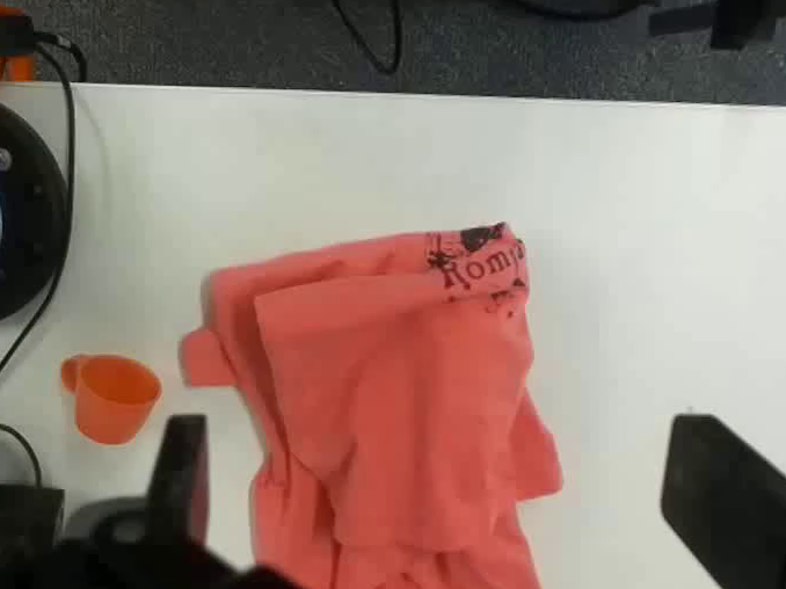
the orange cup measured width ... 6.1 centimetres
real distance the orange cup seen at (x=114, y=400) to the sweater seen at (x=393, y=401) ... 19.1 centimetres
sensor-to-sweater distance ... 55.5 centimetres
